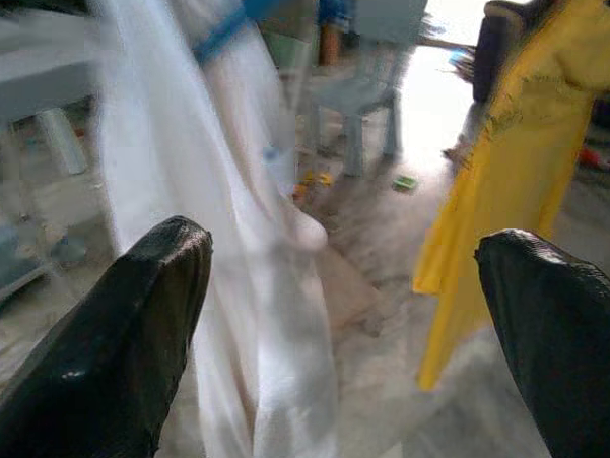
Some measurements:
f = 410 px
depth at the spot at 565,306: 7.0 cm
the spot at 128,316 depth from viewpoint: 6.2 cm
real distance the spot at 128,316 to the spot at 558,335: 7.0 cm
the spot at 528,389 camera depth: 8.0 cm
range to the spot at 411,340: 102.6 cm
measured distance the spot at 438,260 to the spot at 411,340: 39.6 cm
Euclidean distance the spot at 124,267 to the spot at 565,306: 7.6 cm
